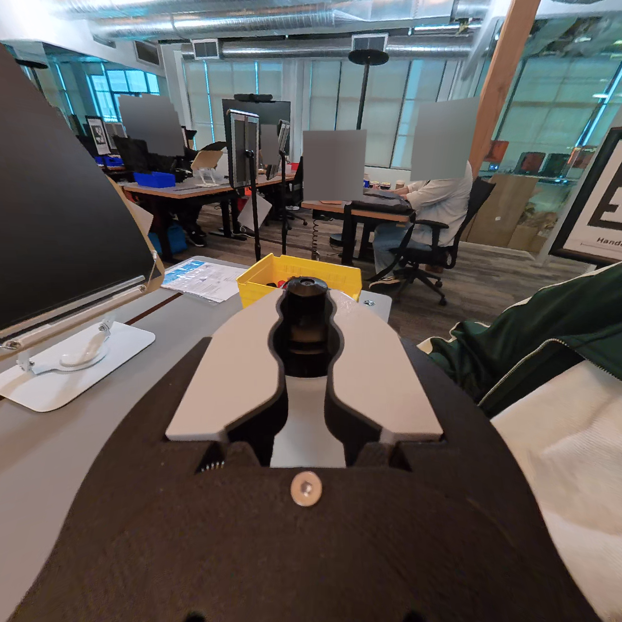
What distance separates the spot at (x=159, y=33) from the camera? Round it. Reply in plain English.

Roughly 4.8 metres.

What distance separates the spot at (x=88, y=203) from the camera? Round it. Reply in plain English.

Roughly 0.4 metres.

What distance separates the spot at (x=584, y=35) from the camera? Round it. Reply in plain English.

Roughly 3.7 metres.

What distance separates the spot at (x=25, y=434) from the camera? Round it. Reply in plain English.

Roughly 0.4 metres.

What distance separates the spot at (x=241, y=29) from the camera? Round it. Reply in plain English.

Roughly 4.4 metres.

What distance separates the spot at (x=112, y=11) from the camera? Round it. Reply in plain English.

Roughly 4.3 metres.

